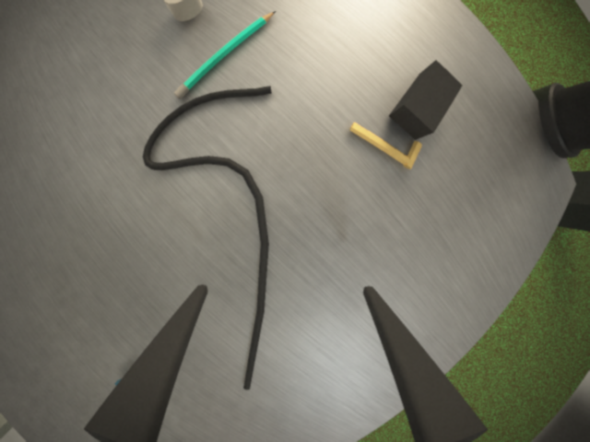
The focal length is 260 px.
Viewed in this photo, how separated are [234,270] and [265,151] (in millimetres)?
87

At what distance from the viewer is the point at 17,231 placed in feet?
0.558

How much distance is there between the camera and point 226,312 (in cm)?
18.7

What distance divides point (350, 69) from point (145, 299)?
24.3cm

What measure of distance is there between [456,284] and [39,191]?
1.316 feet

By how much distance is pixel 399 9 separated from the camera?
16.7 centimetres

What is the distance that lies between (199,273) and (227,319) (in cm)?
4.2

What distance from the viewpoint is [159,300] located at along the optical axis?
18.4cm

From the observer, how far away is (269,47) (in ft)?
0.551

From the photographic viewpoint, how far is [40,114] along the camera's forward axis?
0.160m

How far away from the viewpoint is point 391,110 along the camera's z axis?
0.580 ft

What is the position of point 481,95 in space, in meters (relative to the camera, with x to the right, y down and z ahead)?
(0.171, -0.115, 0.178)

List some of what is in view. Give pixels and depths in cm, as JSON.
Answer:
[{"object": "block", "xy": [426, 101], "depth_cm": 15.0}, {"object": "hex key", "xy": [387, 146], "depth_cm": 17.3}, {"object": "pencil", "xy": [220, 55], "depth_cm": 16.1}, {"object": "cylinder", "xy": [184, 8], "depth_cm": 14.5}]

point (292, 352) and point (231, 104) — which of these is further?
point (292, 352)

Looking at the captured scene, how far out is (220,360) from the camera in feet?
0.627

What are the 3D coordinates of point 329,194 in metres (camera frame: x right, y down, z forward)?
(0.024, -0.018, 0.181)
